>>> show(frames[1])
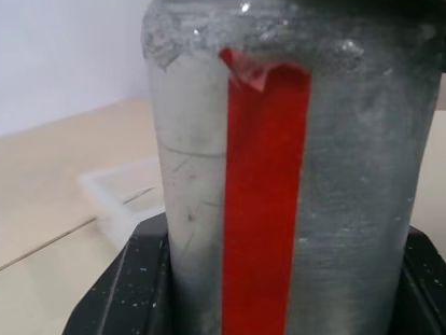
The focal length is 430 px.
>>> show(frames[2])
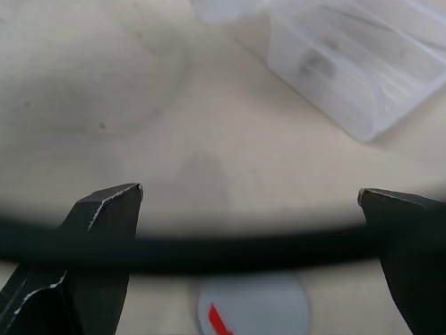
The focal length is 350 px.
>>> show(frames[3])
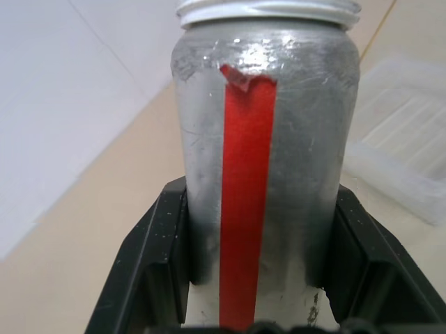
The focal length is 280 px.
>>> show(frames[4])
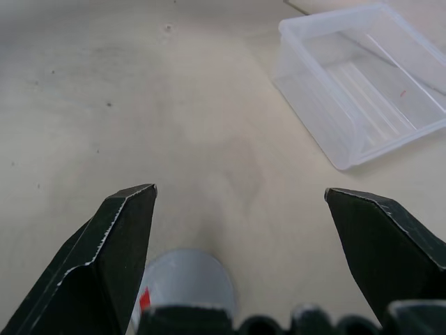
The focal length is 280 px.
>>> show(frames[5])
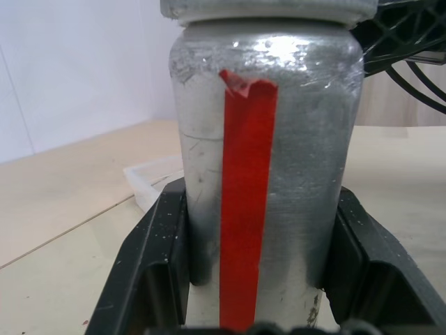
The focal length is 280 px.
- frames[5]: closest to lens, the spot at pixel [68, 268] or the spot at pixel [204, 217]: spot at pixel [204, 217]
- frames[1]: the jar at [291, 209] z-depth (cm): 6
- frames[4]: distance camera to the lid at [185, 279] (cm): 14
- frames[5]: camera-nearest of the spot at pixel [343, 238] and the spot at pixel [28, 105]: spot at pixel [343, 238]
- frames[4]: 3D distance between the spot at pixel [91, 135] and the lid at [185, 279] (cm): 11
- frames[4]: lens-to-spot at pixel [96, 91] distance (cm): 19
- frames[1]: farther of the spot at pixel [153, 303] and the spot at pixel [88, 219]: spot at pixel [88, 219]
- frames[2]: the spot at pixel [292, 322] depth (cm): 16
